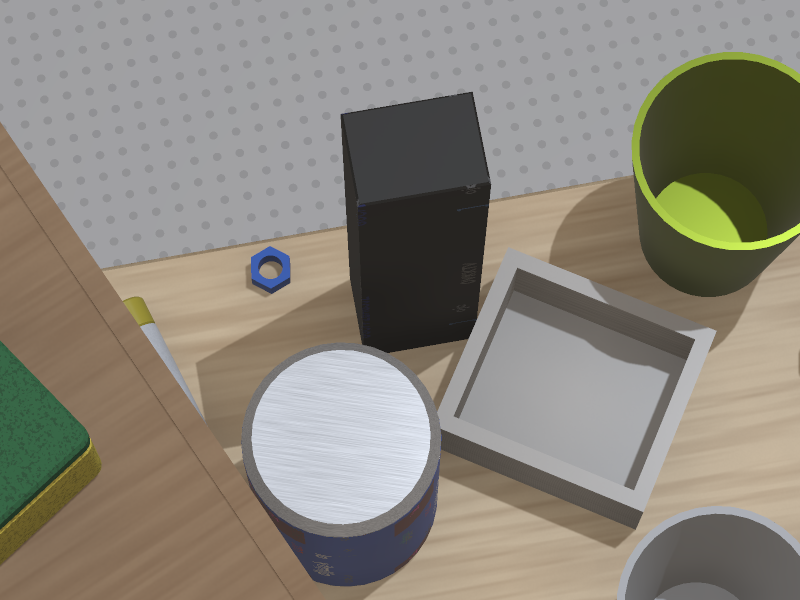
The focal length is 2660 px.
What is the distance between the camera and the box at column 415, row 220 (cm)? Reply in plain English. -> I'd say 93.6 centimetres.
Out of the can at column 345, row 460 and pixel column 740, row 27, which is closer in? Reply in plain English. -> Should be the can at column 345, row 460.
Q: distance between pixel column 690, row 214 and the box at column 415, row 220 (cm)? Reply in plain English. -> roughly 21.3 centimetres
How far from the camera would you say the cup at column 718, row 171 is (cm)? Reply in plain English. -> The cup at column 718, row 171 sits about 111.7 centimetres away.
Tell me the distance from the camera to the tray at column 572, row 387. I need it in cm. Reply in plain English. -> The tray at column 572, row 387 sits about 109.4 centimetres away.
how far is pixel column 725, row 129 from the can at column 345, row 460 in real life
I need it in cm. Reply in plain English. -> I'd say 22.6 centimetres.
If I'm looking through this camera, how far away is pixel column 690, row 214 (cm)? Reply in plain English. -> Looks like 111.4 centimetres.
is pixel column 429, row 253 further away than 200 centimetres from cam
Yes or no? -> No.
